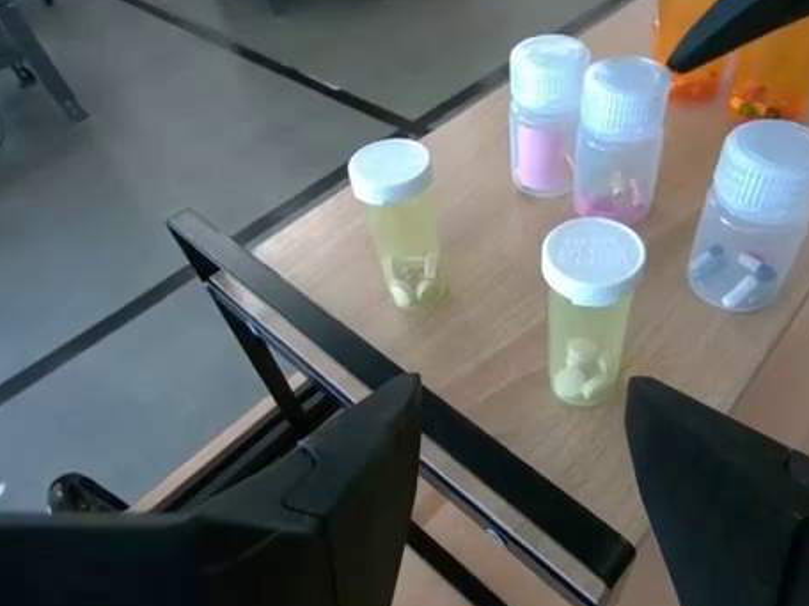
**Would pulling the orange bottle at [781, 62] toward the white cap at [591, 248] mean dragging it to the right in the image?**
No.

**Which direction, left or right, is a sideways-moving arm going if it passes over the orange bottle at [781, 62] before the white cap at [591, 248]?**
Left.

**Suppose you tipped the photo onto its side so its top edge faced right. Which of the orange bottle at [781, 62] or the white cap at [591, 248] would sit nearer the right edge?**
The orange bottle.

**In a camera coordinate system whose z axis points into the scene, would the white cap at [591, 248] sit at a lower z than the orange bottle at [781, 62]?**
Yes.

